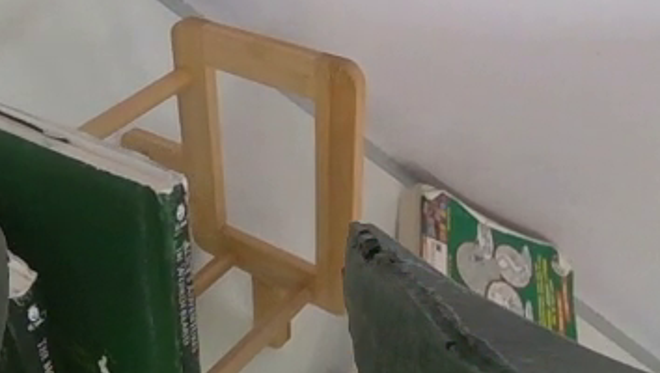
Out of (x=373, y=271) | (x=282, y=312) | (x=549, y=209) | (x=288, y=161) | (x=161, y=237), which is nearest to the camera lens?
(x=373, y=271)

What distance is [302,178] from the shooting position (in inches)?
29.97

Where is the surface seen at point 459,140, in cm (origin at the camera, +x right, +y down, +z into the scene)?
(12.1, -4.6, 81.4)

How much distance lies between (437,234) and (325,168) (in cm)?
28.6

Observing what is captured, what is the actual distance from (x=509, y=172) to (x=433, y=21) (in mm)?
196

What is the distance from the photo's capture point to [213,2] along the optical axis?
2.474ft

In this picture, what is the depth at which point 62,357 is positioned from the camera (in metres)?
0.351

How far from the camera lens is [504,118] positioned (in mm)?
776

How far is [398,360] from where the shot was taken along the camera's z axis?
0.377 ft

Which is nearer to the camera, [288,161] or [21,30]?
[21,30]

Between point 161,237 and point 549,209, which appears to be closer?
point 161,237

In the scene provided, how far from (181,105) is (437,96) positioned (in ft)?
0.944

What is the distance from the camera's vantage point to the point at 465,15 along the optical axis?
696 millimetres

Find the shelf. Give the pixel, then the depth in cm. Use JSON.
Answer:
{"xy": [343, 174], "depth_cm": 52.2}

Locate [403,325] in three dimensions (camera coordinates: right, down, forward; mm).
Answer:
(9, 18, 112)

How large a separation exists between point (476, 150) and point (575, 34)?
16.9 centimetres

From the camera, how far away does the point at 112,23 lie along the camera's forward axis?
68.9 centimetres

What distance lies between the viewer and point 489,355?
9.1cm
